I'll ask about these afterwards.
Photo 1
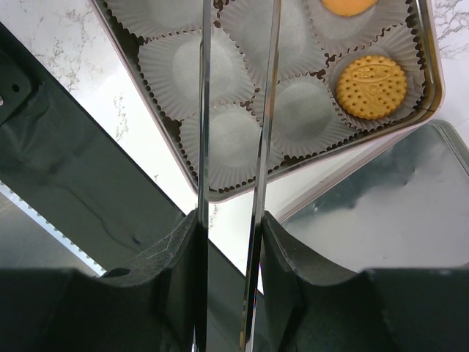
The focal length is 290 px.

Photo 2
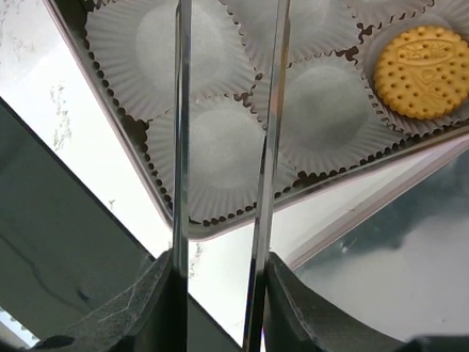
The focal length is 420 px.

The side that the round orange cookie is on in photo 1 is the right.
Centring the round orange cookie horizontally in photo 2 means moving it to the left.
